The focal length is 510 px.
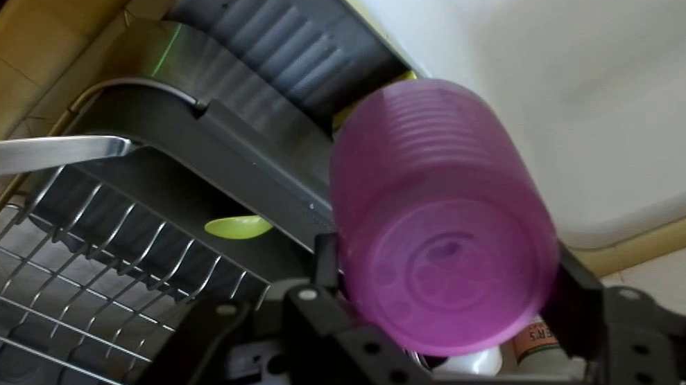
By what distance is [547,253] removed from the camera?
142 mm

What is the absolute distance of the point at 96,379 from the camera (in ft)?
1.716

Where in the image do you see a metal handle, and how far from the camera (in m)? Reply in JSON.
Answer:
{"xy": [10, 158], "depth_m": 0.224}

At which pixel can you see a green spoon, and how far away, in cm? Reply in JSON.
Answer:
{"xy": [238, 228], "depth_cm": 29.2}

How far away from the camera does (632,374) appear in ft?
0.285

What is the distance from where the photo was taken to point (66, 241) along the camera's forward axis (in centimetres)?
48.7

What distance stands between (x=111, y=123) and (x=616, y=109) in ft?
1.896

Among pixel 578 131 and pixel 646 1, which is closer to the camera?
pixel 646 1

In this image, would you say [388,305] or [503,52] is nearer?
[388,305]

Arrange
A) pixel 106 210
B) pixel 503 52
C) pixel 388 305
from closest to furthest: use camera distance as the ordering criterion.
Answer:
1. pixel 388 305
2. pixel 106 210
3. pixel 503 52

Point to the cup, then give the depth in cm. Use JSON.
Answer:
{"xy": [439, 254], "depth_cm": 14.0}

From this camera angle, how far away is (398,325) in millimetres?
146

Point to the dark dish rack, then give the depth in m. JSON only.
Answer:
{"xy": [223, 158], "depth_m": 0.278}

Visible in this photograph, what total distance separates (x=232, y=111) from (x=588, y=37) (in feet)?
1.446

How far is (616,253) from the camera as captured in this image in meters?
0.590

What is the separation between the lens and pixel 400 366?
8.9 centimetres

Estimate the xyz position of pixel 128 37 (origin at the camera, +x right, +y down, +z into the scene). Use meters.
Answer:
(-0.133, -0.096, 0.317)

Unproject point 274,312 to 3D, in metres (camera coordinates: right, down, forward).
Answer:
(-0.017, 0.029, 0.122)

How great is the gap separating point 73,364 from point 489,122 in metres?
0.503

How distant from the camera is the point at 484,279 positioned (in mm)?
143

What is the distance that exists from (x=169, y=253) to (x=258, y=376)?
1.325 feet
